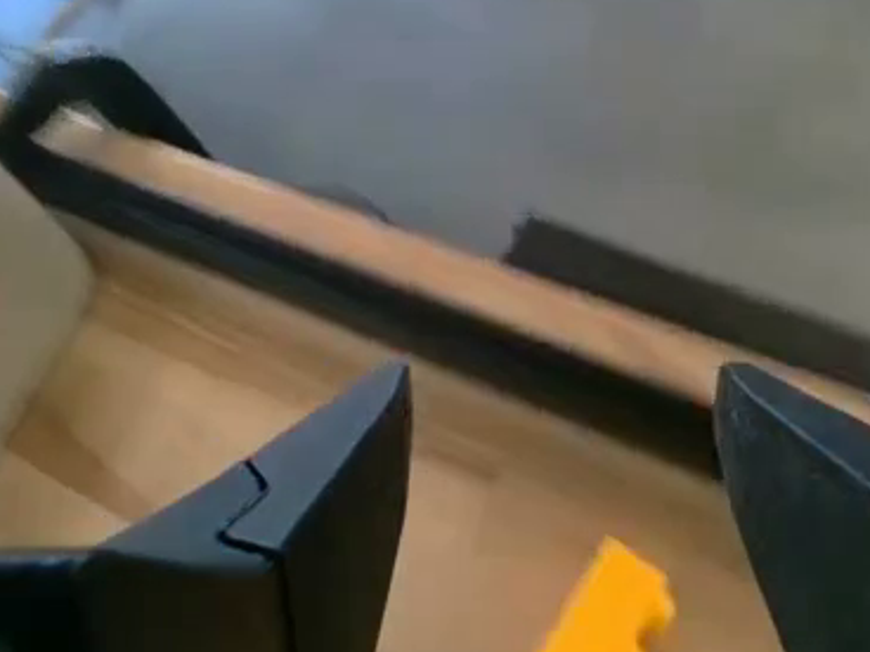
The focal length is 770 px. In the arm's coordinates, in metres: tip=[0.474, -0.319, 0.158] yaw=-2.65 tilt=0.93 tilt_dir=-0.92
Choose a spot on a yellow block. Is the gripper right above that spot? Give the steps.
Yellow block: pixel (604, 617)
Where the gripper would land: (624, 559)
Gap right in the image ≈ -0.007 m
Gap up in the image ≈ -0.015 m
Image right, in the arm's axes = (cos(yaw), sin(yaw)) = (cos(-2.65), sin(-2.65)) = (-0.882, -0.472)
Image up, in the arm's axes = (-sin(yaw), cos(yaw)) = (0.472, -0.882)
Move = gap right × image right + gap up × image up = -0.007 × (-0.882, -0.472) + (-0.015) × (0.472, -0.882) = (-0.001, 0.017) m
Target = tip + move = (0.474, -0.319) + (-0.001, 0.017) = (0.473, -0.302) m
Distance to move = √((-0.001)² + 0.017²) = 0.017 m
Lined up (within 0.02 m)? 0.017 < 0.02, so yes
